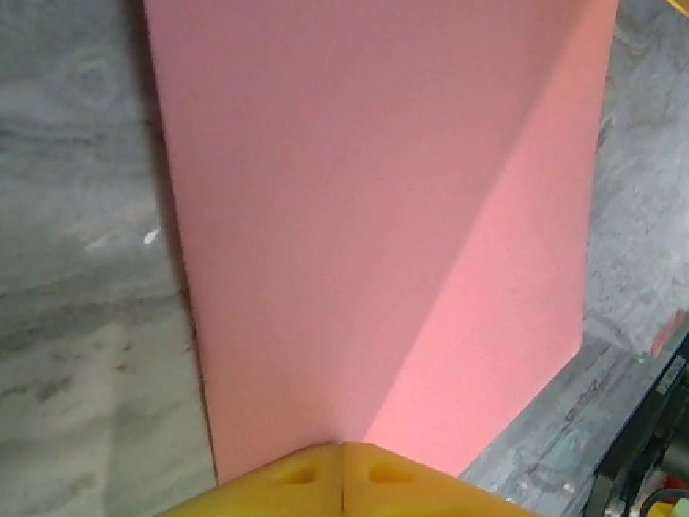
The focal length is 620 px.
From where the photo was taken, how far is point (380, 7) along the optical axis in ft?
0.223

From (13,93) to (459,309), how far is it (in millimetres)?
86

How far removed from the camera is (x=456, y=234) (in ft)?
0.331

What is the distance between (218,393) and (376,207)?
0.100 ft

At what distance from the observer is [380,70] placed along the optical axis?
72 mm

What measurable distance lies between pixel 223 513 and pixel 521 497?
166 mm

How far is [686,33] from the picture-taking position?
15.9 cm

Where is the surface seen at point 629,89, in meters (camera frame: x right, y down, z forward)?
(0.065, -0.038, 0.140)

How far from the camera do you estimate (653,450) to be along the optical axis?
0.372 meters

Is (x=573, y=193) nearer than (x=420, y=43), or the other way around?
(x=420, y=43)

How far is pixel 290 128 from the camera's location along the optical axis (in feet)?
0.207

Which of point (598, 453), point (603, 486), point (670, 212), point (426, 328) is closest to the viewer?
point (426, 328)

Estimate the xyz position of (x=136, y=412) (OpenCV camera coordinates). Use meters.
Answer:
(-0.021, 0.015, 0.061)

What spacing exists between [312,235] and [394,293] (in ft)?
0.080

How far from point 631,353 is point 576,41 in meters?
0.203

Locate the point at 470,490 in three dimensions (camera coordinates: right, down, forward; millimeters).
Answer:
(15, 28, 75)

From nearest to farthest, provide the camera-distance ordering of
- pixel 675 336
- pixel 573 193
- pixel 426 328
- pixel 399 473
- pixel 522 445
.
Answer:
pixel 399 473 → pixel 426 328 → pixel 573 193 → pixel 522 445 → pixel 675 336

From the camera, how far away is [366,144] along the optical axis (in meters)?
0.074

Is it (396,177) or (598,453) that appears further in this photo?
(598,453)

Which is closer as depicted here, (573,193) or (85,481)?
(85,481)

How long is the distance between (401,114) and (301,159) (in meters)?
0.018

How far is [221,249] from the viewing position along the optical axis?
2.41 inches

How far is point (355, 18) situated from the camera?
0.065 meters
